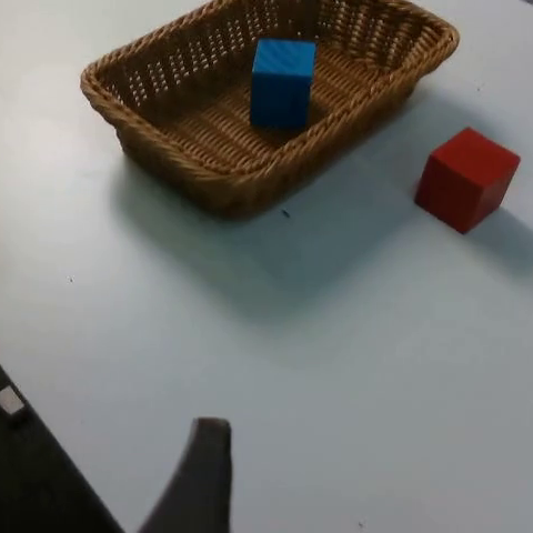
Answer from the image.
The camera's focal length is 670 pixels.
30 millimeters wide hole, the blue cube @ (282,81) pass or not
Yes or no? no
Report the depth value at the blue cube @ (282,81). roughly 564 millimeters
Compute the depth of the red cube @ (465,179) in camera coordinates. roughly 504 millimeters
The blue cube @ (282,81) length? roughly 75 millimeters
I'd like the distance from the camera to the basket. roughly 502 millimeters
